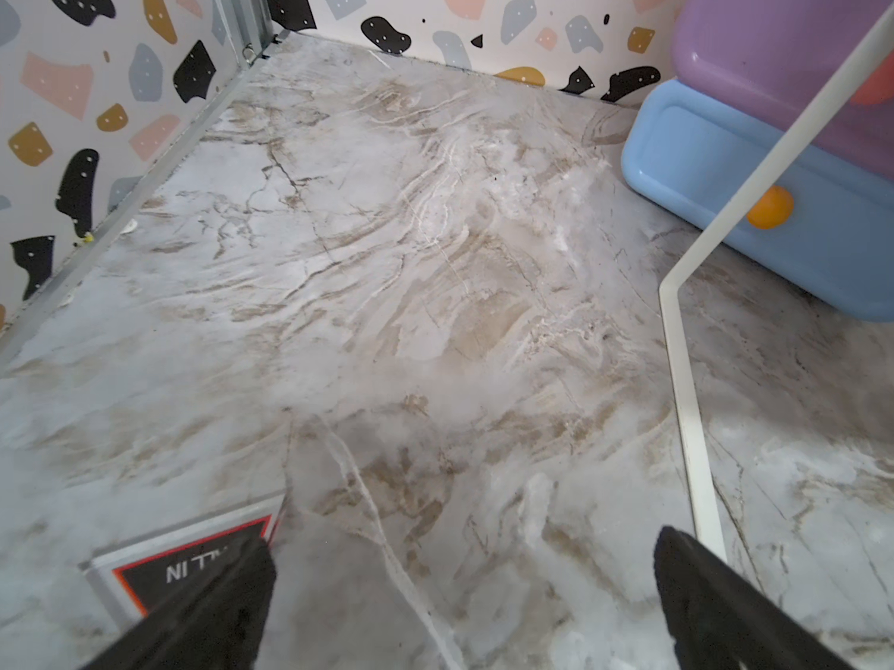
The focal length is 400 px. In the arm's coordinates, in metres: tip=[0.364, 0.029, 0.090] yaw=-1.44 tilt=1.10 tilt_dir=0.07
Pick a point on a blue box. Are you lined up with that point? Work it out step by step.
Blue box: pixel (813, 223)
Where the gripper would land if lowered straight down: (438, 587)
Gap right in the picture ~ 0.214 m
Gap up in the picture ~ 0.173 m
Picture right, in the arm's axes = (cos(yaw), sin(yaw)) = (cos(-1.44), sin(-1.44)) = (0.130, -0.991)
Picture up, in the arm's axes = (-sin(yaw), cos(yaw)) = (0.991, 0.130)
Move = gap right * picture right + gap up * picture up = 0.214 * (0.130, -0.991) + 0.173 * (0.991, 0.130) = (0.199, -0.190) m
Target = tip + move = (0.364, 0.029) + (0.199, -0.190) = (0.563, -0.161) m
Distance to move = sqrt(0.199**2 + (-0.190)**2) = 0.275 m
Lined up (within 0.02 m)? 0.275 >= 0.02, so no
